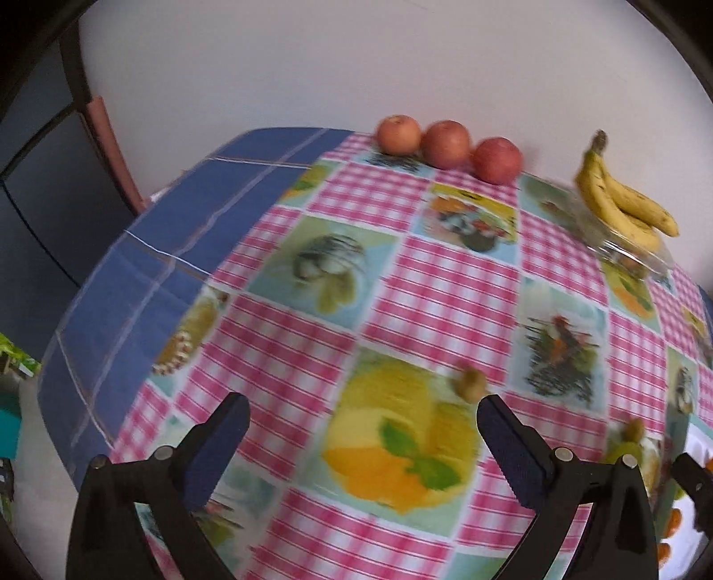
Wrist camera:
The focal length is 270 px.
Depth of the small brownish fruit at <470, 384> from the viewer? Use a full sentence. Looking through the camera, the small brownish fruit at <470, 384> is about 17 centimeters away.
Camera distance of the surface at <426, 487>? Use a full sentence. The distance between the lens and the surface at <426, 487> is 15 centimeters.
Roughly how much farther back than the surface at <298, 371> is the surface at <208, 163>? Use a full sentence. The surface at <208, 163> is more remote from the camera than the surface at <298, 371> by 21 centimeters.
